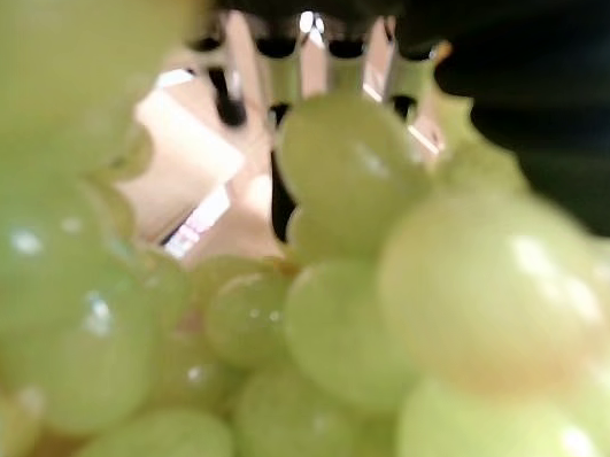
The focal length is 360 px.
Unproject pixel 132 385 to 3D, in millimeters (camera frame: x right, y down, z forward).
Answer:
(-34, 32, 75)

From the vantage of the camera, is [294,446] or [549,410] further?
[294,446]

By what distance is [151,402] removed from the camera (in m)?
0.089

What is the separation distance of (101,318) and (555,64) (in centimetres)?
8.6

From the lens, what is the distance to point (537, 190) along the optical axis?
0.067 meters

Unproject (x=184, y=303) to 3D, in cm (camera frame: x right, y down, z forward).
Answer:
(-3.0, 1.9, 9.3)

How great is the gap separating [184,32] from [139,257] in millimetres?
47

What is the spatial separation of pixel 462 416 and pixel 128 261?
0.072 m

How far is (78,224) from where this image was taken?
6.7 cm

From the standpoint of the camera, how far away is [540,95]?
0.051 meters

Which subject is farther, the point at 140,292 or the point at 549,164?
the point at 140,292

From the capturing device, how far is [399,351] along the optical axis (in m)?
0.071

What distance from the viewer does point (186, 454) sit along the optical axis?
0.233 feet

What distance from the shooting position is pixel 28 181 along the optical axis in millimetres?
65

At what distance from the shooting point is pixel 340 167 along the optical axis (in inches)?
3.11

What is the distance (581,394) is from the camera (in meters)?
0.059

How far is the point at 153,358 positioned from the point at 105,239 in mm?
28

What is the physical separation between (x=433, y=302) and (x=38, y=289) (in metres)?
0.067

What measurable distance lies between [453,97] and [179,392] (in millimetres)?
94

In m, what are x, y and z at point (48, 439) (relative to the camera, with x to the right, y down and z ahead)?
(-0.049, 0.041, 0.073)
